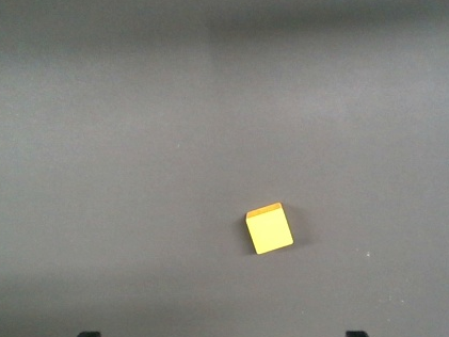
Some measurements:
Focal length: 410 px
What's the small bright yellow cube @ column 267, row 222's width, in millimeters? My estimate is 50 mm.
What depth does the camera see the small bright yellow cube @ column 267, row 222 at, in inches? The depth is 21.3 in.
